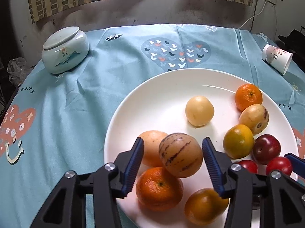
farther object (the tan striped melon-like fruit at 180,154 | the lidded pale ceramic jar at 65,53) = lidded pale ceramic jar
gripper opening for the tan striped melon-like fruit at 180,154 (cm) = 3.4
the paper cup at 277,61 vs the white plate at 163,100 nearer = white plate
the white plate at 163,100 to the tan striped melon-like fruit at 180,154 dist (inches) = 4.6
